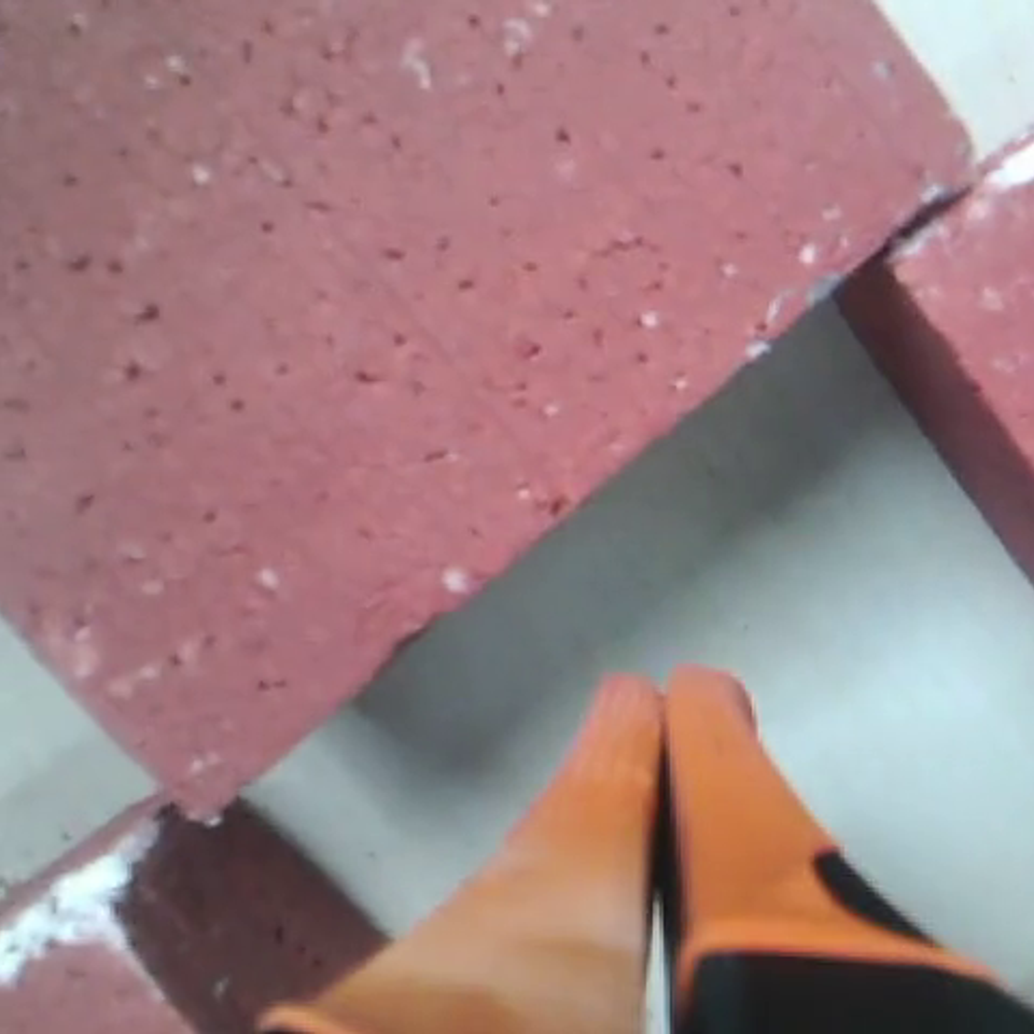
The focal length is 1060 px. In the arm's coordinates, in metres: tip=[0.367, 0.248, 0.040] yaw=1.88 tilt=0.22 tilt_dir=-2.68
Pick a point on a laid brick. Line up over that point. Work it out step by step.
Laid brick: pixel (175, 925)
Spot straight below the gripper: (677, 616)
Error right in the image: about -0.063 m
Error up in the image: about -0.031 m
Image right, in the arm's axes = (cos(yaw), sin(yaw)) = (cos(1.88), sin(1.88)) = (-0.304, 0.953)
Image up, in the arm's axes = (-sin(yaw), cos(yaw)) = (-0.953, -0.304)
Move = error right * image right + error up * image up = -0.063 * (-0.304, 0.953) + (-0.031) * (-0.953, -0.304) = (0.049, -0.051) m
Target = tip + move = (0.367, 0.248) + (0.049, -0.051) = (0.416, 0.197) m
Distance to move = sqrt(0.049^2 + (-0.051)^2) = 0.071 m
Lined up already (within 0.02 m)? 0.071 >= 0.02, so no
